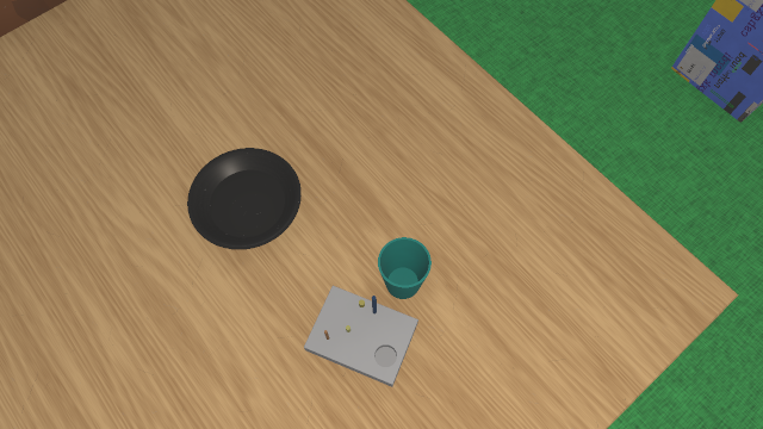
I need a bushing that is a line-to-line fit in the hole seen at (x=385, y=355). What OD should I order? 2.9cm.
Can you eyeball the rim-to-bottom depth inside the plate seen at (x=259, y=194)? 2.0cm.
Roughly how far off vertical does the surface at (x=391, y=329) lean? 90°.
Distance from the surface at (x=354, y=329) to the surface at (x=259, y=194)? 25.2cm.
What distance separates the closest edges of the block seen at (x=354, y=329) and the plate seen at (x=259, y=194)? 10.4cm.
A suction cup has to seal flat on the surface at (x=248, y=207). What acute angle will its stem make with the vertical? 0°.
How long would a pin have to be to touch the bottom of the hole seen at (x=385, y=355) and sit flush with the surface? 1.1cm.
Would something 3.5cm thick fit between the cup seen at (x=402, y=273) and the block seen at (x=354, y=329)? No.
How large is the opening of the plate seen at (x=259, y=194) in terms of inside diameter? 15.4cm.
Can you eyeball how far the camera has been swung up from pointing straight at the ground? 25°.
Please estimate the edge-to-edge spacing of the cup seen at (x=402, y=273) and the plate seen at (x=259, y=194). 14.8cm.
